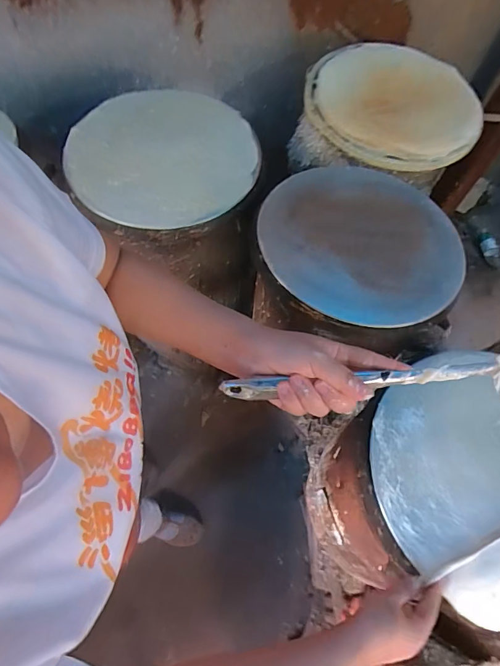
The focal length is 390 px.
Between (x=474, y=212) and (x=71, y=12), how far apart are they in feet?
6.13

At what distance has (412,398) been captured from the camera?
1.952ft

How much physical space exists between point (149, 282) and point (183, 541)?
1.09 m

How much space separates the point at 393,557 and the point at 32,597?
452mm

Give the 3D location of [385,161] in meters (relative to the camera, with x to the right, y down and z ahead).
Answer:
(0.300, -0.381, 0.860)

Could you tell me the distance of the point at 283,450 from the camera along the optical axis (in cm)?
138.3

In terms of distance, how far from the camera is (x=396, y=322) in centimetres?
62.9

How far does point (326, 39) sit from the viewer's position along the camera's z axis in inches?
44.95

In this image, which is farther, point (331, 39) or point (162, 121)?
point (331, 39)

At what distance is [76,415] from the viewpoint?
30.8cm

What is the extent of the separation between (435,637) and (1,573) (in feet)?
3.60

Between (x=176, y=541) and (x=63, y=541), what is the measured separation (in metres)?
1.07

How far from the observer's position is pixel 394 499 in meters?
0.53

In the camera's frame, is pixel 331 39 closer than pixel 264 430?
Yes

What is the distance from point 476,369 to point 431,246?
1.291 feet

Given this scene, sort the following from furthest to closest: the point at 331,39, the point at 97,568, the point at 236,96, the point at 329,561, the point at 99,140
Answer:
the point at 236,96, the point at 331,39, the point at 329,561, the point at 99,140, the point at 97,568

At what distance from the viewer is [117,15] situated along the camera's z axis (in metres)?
1.06

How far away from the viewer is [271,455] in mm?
1383

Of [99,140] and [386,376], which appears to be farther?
[99,140]

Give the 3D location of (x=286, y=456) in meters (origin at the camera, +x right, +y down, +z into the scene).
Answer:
(0.130, 0.439, 1.376)

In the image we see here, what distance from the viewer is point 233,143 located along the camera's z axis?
0.83 metres

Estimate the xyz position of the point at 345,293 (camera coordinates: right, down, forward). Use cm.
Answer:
(16.1, -6.7, 65.4)

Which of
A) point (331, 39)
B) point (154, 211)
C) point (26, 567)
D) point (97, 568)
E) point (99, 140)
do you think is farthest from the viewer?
point (331, 39)
